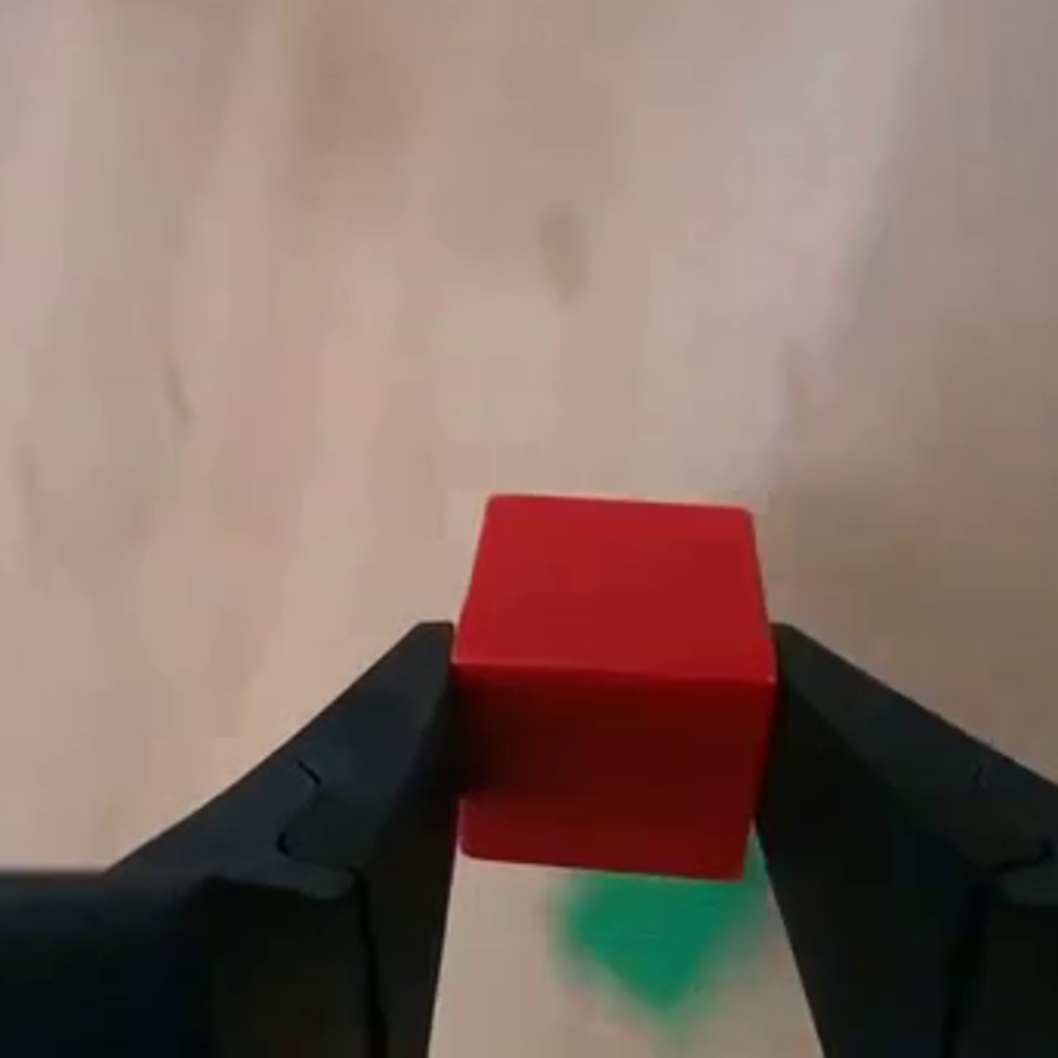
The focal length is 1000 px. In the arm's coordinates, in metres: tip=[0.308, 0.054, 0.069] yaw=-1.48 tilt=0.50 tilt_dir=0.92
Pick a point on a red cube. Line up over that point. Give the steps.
Red cube: at (612, 683)
Spot straight below the gripper: (597, 686)
Error right in the image ≈ 0.007 m
Error up in the image ≈ 0.004 m
Image right, in the arm's axes = (cos(yaw), sin(yaw)) = (cos(-1.48), sin(-1.48)) = (0.091, -0.996)
Image up, in the arm's axes = (-sin(yaw), cos(yaw)) = (0.996, 0.091)
Move = error right * image right + error up * image up = 0.007 * (0.091, -0.996) + 0.004 * (0.996, 0.091) = (0.005, -0.007) m
New position = tip + move = (0.308, 0.054) + (0.005, -0.007) = (0.313, 0.047) m
Distance to move = sqrt(0.005^2 + (-0.007)^2) = 0.009 m
Already lined up (within 0.02 m)? 0.009 < 0.02, so yes
